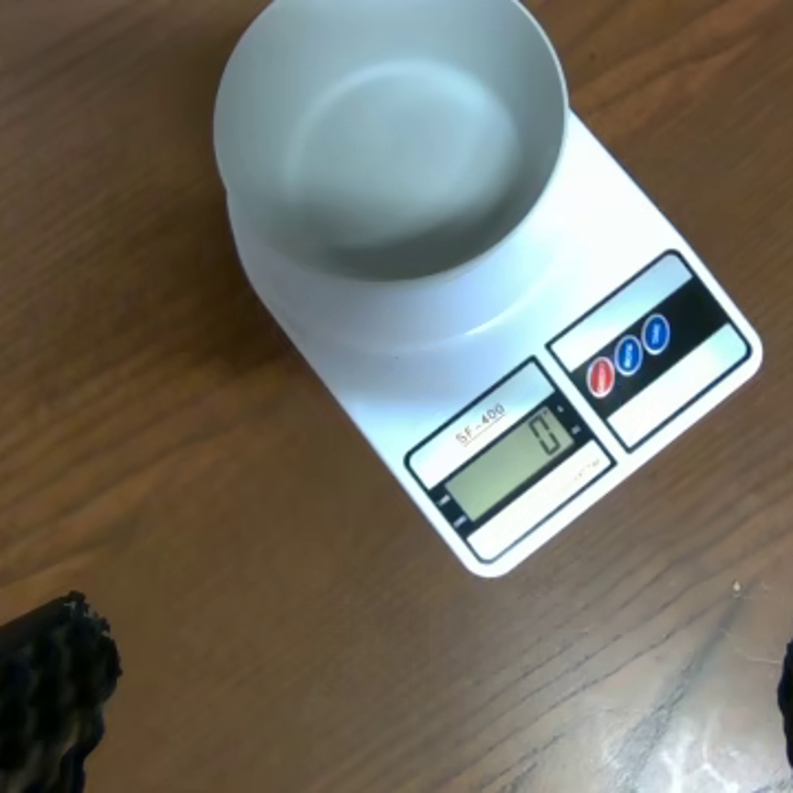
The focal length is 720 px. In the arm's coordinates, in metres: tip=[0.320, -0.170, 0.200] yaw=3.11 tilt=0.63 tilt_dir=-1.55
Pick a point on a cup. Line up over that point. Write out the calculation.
Cup: at (390, 117)
Spot straight below the gripper: (468, 568)
Offset right in the picture ~ -0.031 m
Offset up in the picture ~ 0.175 m
Picture right, in the arm's axes = (cos(yaw), sin(yaw)) = (cos(3.11), sin(3.11)) = (-1.000, 0.032)
Picture up, in the arm's axes = (-sin(yaw), cos(yaw)) = (-0.032, -1.000)
Move = offset right * picture right + offset up * picture up = -0.031 * (-1.000, 0.032) + 0.175 * (-0.032, -1.000) = (0.025, -0.176) m
New position = tip + move = (0.320, -0.170) + (0.025, -0.176) = (0.345, -0.346) m
Length of the move = sqrt(0.025**2 + (-0.176)**2) = 0.178 m
Lined up before the move (within 0.02 m)? 0.178 >= 0.02, so no
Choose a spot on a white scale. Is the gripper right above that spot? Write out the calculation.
White scale: at (518, 395)
Spot straight below the gripper: (468, 568)
Offset right in the picture ~ 0.020 m
Offset up in the picture ~ 0.068 m
Picture right, in the arm's axes = (cos(yaw), sin(yaw)) = (cos(3.11), sin(3.11)) = (-1.000, 0.032)
Picture up, in the arm's axes = (-sin(yaw), cos(yaw)) = (-0.032, -1.000)
Move = offset right * picture right + offset up * picture up = 0.020 * (-1.000, 0.032) + 0.068 * (-0.032, -1.000) = (-0.022, -0.067) m
New position = tip + move = (0.320, -0.170) + (-0.022, -0.067) = (0.298, -0.237) m
Length of the move = sqrt((-0.022)**2 + (-0.067)**2) = 0.071 m
Lined up (within 0.02 m)? 0.071 >= 0.02, so no
